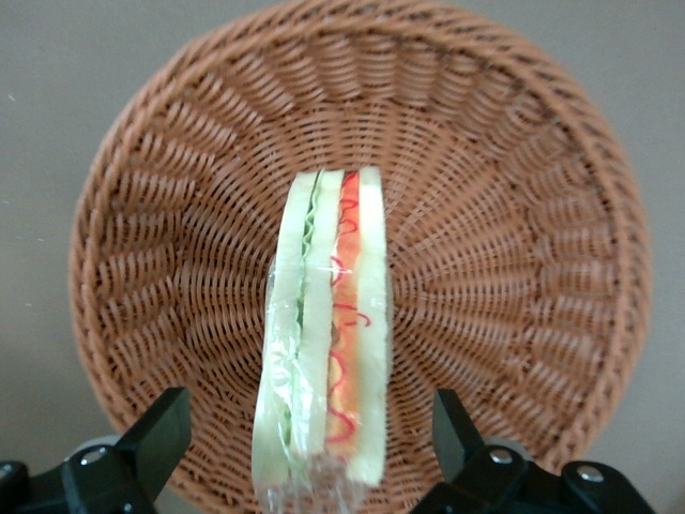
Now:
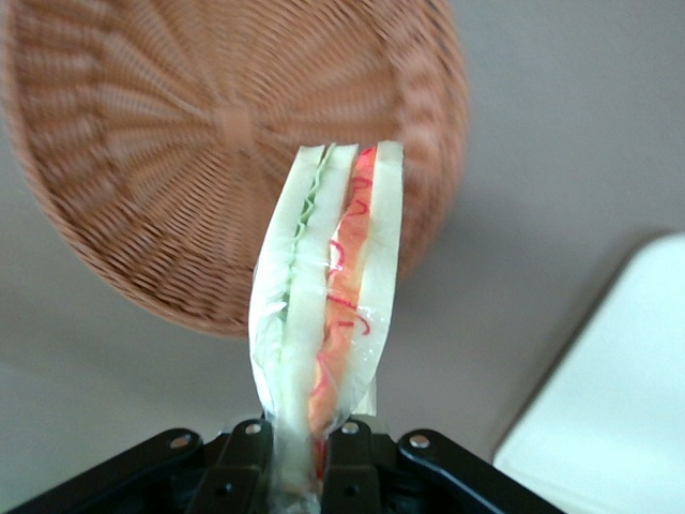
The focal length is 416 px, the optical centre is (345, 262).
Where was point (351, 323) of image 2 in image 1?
moved
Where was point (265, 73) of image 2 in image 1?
[401, 241]
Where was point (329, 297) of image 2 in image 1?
moved
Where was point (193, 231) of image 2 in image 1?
hidden
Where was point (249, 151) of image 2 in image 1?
hidden
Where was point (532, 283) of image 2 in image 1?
hidden
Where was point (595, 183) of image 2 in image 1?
out of view
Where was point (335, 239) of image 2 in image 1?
moved
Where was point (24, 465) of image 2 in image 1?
out of view
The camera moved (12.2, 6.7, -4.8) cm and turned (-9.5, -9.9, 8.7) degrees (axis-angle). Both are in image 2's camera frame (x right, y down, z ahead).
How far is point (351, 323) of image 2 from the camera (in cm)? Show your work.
Same point in image 1: it moved, so can't triangulate
Estimated depth ≈ 12.9 cm
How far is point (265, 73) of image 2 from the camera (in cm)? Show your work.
Same point in image 1: (401, 241)
Lens distortion: small
With the camera's turn undone = (401, 241) rotated by (9.5, 9.9, -8.7) degrees = (469, 154)
Parallax in x = 469 - 265 = 204 px
Pixels from centre = 469 - 345 = 124 px
Depth = (focal length · move right - pixels from centre · move ahead) / parallax = (416 · 12.2 - 124 · (-4.8)) / 204 = (5075.2 - (-595.2)) / 204 = 5670.4 / 204 = 27.8 cm
